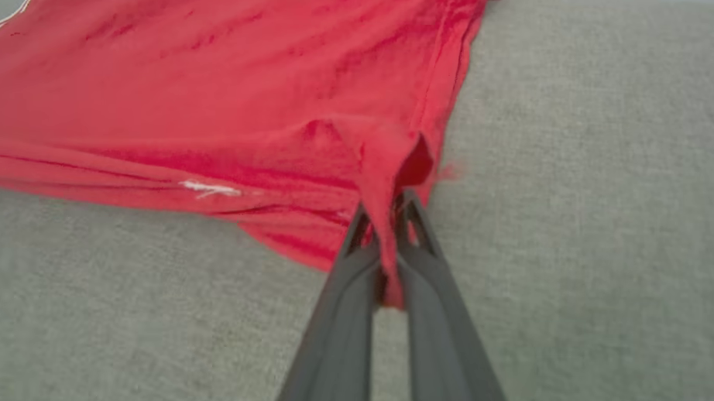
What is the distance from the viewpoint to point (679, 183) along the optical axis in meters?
0.15

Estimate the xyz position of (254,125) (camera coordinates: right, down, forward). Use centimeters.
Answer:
(-5.0, -3.7, 18.9)

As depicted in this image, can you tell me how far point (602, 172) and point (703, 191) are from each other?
0.04 m

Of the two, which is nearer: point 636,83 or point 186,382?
point 186,382

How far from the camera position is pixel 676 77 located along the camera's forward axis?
176mm

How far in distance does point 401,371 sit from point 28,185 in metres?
0.21

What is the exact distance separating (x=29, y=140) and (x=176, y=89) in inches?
3.34

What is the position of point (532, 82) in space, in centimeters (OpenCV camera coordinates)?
(9.1, -6.1, 18.7)

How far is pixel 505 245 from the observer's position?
0.15 metres

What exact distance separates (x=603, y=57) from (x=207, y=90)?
0.22 metres

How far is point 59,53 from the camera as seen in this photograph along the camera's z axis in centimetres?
25.7

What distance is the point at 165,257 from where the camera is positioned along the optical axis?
0.17m

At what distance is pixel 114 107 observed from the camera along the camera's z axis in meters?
0.22

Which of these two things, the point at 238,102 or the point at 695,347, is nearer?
the point at 695,347

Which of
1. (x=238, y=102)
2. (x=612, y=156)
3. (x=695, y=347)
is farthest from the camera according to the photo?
(x=238, y=102)

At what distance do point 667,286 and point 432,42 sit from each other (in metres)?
0.16

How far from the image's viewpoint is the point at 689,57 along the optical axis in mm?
183

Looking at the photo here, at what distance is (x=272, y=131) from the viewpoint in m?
0.18

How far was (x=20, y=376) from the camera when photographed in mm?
160

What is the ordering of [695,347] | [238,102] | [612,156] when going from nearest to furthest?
[695,347]
[612,156]
[238,102]

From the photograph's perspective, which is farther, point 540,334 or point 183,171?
point 183,171

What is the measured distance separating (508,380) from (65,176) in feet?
0.73

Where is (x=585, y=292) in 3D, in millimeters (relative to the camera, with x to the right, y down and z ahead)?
(83, 34, 134)
